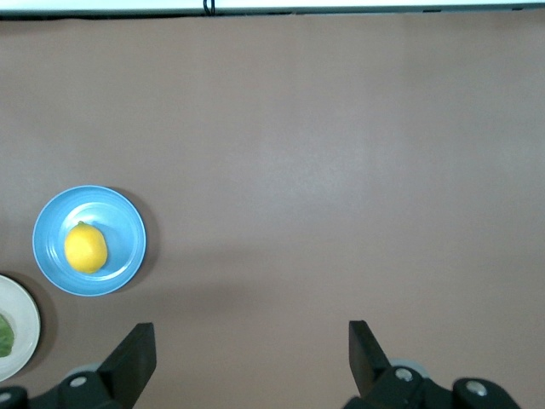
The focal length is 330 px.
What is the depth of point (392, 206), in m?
0.631
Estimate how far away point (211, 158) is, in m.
0.617
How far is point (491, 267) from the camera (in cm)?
63.9
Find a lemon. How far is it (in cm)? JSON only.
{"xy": [86, 251], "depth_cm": 54.7}
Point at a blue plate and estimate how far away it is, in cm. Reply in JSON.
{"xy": [99, 206], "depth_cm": 59.9}
